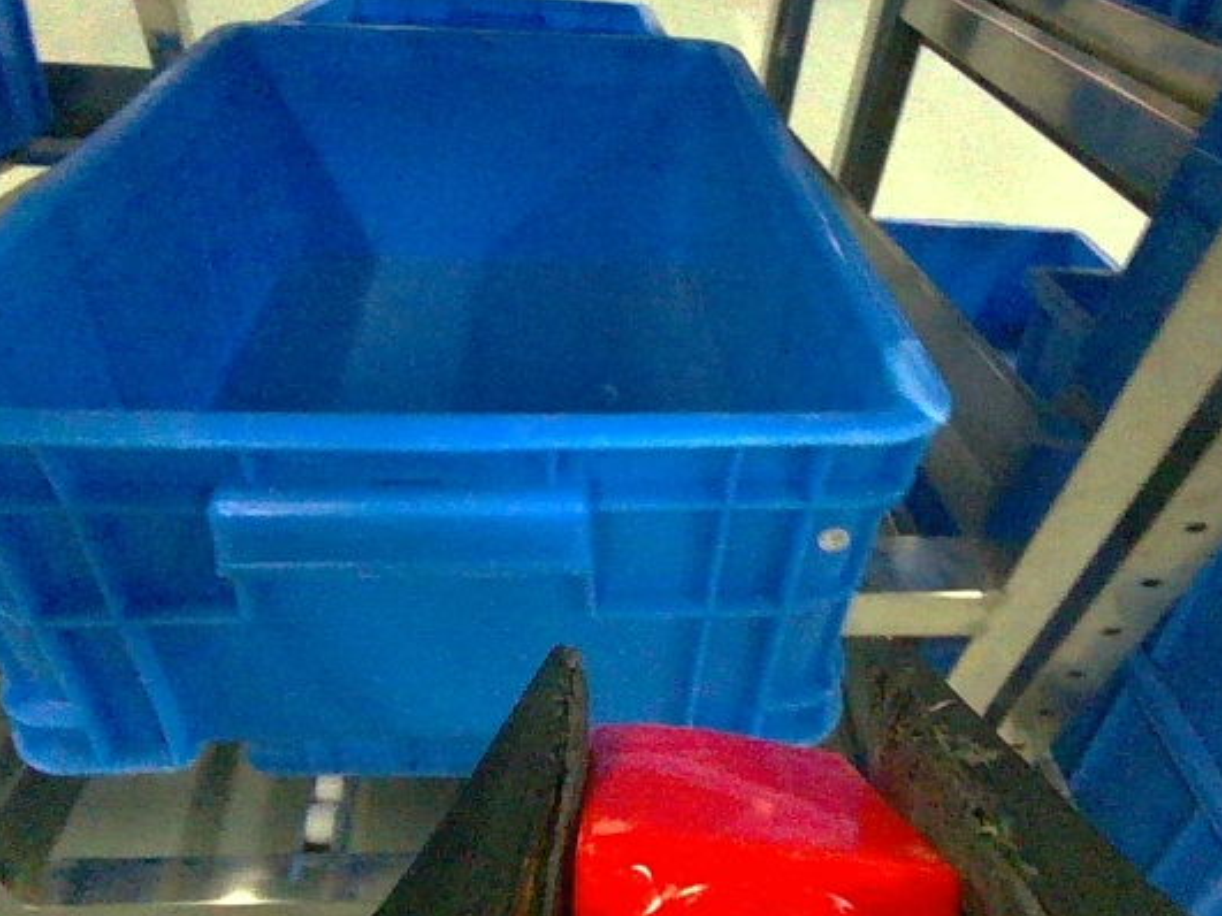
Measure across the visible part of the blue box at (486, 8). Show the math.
Actual size ≈ 34.5 cm
Edges: (305, 2), (652, 15)
Apparent size = sqrt((652 - 305)^2 + (15 - 2)^2) = 347 px
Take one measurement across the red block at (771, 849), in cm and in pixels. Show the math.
Actual size ≈ 3.0 cm
Edges: (578, 849), (933, 849)
Apparent size = 933 - 578 = 355 px
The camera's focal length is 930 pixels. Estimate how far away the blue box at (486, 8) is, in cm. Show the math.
Depth = focal length * actual size / apparent size = 930 * 34.5 / 347 = 92.5 cm
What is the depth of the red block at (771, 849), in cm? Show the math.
Depth = focal length * actual size / apparent size = 930 * 3.0 / 355 = 7.9 cm
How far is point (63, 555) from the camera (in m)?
0.27
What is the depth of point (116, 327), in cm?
40.2
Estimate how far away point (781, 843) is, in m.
0.07
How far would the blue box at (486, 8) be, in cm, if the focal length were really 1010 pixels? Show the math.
Depth = focal length * actual size / apparent size = 1010 * 34.5 / 347 = 100.4 cm
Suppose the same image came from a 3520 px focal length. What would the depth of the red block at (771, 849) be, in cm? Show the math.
Depth = focal length * actual size / apparent size = 3520 * 3.0 / 355 = 29.7 cm
